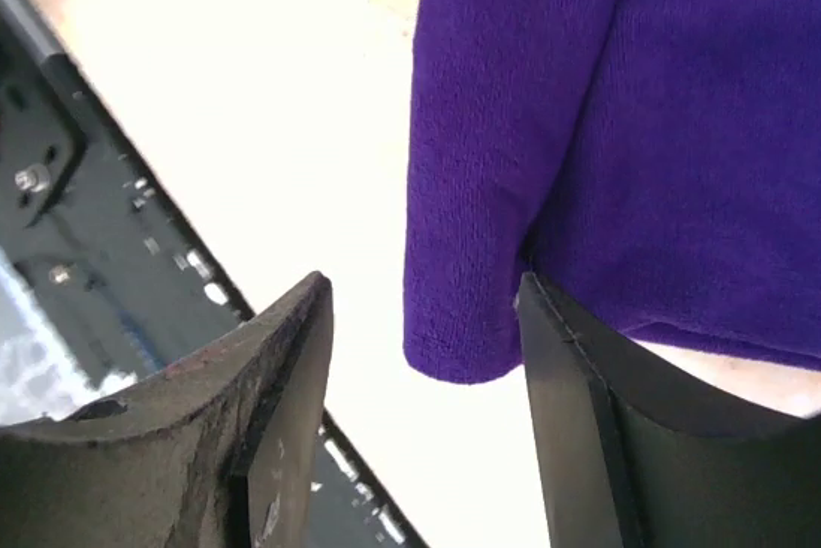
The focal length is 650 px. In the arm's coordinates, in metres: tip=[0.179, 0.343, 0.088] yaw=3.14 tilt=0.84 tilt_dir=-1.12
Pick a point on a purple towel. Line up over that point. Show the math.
Purple towel: pixel (748, 108)
Where the gripper would land: (490, 252)
Gap right in the picture ≈ 0.064 m
Gap up in the picture ≈ 0.040 m
Picture right, in the arm's axes = (cos(yaw), sin(yaw)) = (cos(3.14), sin(3.14)) = (-1.000, 0.002)
Picture up, in the arm's axes = (-sin(yaw), cos(yaw)) = (-0.002, -1.000)
Move = gap right × picture right + gap up × picture up = 0.064 × (-1.000, 0.002) + 0.040 × (-0.002, -1.000) = (-0.064, -0.040) m
Goal = tip + move = (0.179, 0.343) + (-0.064, -0.040) = (0.115, 0.303) m
Length of the move = √((-0.064)² + (-0.040)²) = 0.075 m
Lined up already (within 0.02 m)? 0.075 ≥ 0.02, so no
